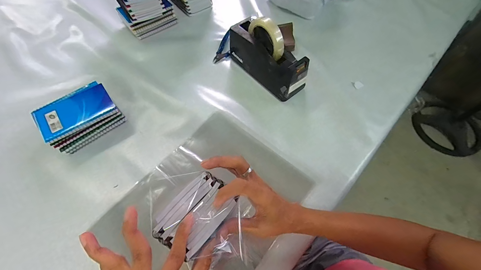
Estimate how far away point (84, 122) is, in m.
0.405
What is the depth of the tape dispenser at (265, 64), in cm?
48.7
